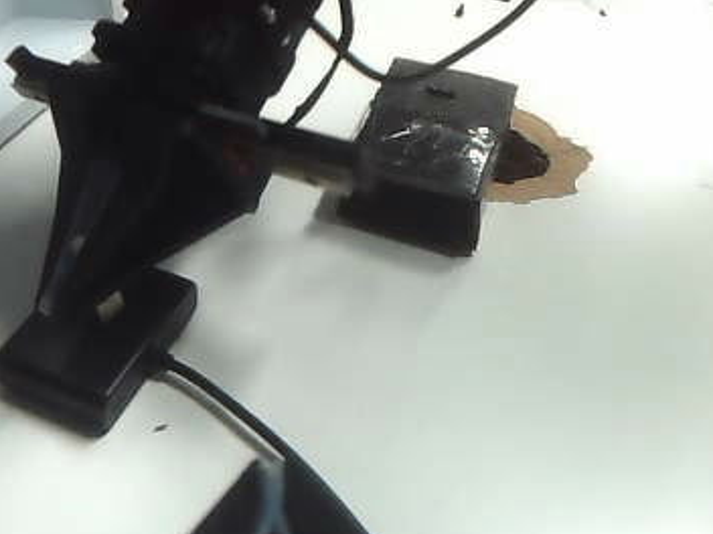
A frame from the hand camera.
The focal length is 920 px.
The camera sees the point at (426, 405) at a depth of 36.8 cm.
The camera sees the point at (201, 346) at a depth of 37.5 cm.
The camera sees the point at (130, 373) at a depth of 33.8 cm.
